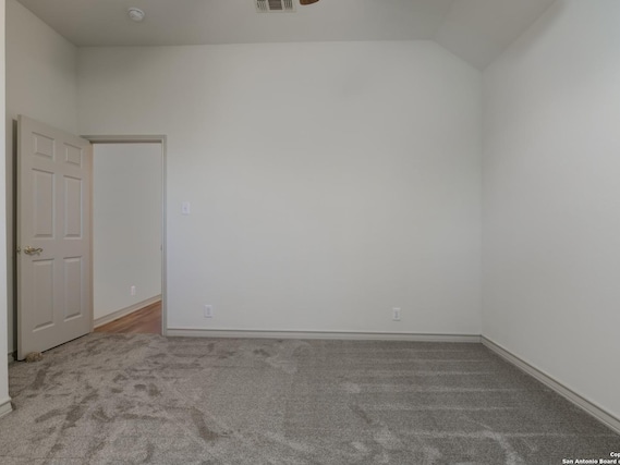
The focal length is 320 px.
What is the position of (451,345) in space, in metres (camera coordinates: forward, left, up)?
(3.09, -1.37, -1.09)

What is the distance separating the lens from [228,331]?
10.8 feet

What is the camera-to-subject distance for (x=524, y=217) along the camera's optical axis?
8.35ft

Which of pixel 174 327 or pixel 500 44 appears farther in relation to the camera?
pixel 174 327

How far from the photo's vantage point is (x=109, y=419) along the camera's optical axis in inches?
71.7

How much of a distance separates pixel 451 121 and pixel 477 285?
1.66 m

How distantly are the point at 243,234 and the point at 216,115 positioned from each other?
49.8 inches

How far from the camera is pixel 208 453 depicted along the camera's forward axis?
5.09ft

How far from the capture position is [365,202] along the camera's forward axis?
10.7 feet

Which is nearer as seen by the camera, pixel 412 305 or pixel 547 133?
pixel 547 133

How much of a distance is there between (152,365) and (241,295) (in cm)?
102

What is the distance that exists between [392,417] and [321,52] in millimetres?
3239

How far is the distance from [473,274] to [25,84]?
4.51 m

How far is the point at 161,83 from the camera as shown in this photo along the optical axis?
3321 mm

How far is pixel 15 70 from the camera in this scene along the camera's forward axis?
2.71 m

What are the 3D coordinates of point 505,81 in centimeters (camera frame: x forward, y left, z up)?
(280, -170, 132)

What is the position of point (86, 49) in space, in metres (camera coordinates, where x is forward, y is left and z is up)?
(3.35, 2.36, 1.93)

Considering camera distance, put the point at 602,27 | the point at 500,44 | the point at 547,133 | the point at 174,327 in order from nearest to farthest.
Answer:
the point at 602,27
the point at 547,133
the point at 500,44
the point at 174,327

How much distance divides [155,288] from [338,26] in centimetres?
450

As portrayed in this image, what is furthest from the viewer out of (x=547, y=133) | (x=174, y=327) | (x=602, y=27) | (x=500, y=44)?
(x=174, y=327)

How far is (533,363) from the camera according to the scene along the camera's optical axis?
2.42 m

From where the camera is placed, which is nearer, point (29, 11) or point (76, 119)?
point (29, 11)

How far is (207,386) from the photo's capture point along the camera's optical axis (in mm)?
2240
